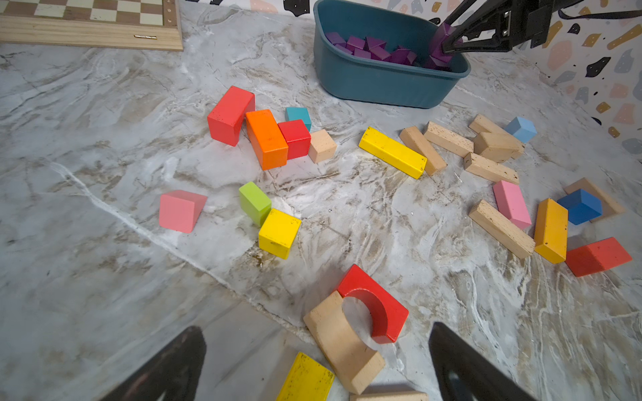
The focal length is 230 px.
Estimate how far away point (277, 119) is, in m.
0.30
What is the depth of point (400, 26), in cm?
40.6
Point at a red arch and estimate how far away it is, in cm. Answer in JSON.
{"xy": [357, 286], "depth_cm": 18.5}
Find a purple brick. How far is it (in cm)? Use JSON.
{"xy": [355, 43], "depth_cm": 38.0}
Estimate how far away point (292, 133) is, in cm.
25.3
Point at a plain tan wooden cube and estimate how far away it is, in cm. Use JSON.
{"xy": [322, 151], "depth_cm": 26.3}
